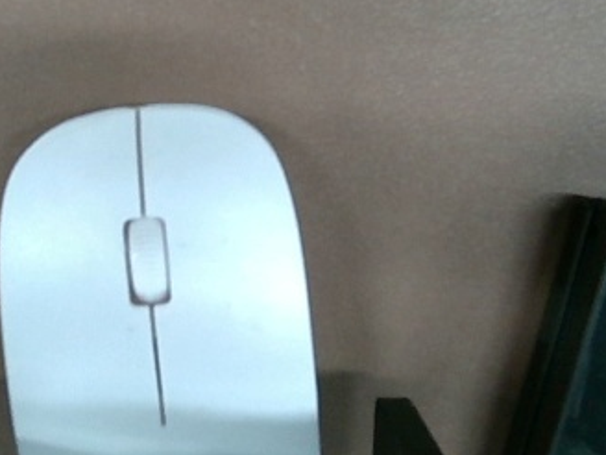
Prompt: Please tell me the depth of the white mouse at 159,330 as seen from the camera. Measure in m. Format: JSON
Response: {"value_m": 0.125}

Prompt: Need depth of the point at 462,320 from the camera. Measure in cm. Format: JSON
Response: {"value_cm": 15.5}

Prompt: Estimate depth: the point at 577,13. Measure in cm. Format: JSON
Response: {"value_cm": 14.2}

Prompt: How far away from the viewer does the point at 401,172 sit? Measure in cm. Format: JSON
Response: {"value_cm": 14.6}

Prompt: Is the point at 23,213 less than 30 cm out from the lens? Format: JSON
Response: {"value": true}

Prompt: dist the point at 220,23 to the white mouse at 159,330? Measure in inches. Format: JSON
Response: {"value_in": 2.3}

